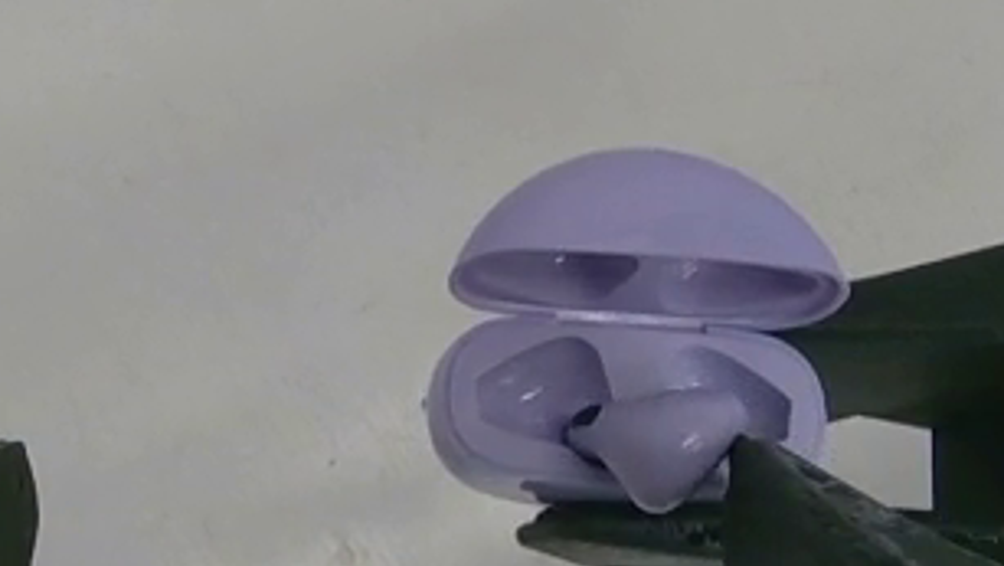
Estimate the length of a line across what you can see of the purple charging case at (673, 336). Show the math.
Real size: about 4.2 cm
Edges: (470, 306), (803, 356)
Size in the image = sqrt((803 - 470)^2 + (356 - 306)^2) = 337 px
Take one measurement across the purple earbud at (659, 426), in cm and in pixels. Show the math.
Real size: about 1.4 cm
Edges: (616, 477), (691, 390)
Size in the image = sqrt((691 - 616)^2 + (477 - 390)^2) = 115 px
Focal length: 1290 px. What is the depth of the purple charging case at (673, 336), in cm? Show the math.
Distance = focal length * real size / size in the image = 1290 * 4.2 / 337 = 16.1 cm
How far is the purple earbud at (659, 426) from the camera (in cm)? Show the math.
Distance = focal length * real size / size in the image = 1290 * 1.4 / 115 = 15.7 cm
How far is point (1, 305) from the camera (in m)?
0.389
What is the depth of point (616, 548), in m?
0.165
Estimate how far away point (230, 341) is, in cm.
39.9
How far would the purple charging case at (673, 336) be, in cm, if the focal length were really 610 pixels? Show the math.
Distance = focal length * real size / size in the image = 610 * 4.2 / 337 = 7.6 cm
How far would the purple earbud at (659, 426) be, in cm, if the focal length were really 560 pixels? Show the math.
Distance = focal length * real size / size in the image = 560 * 1.4 / 115 = 6.8 cm
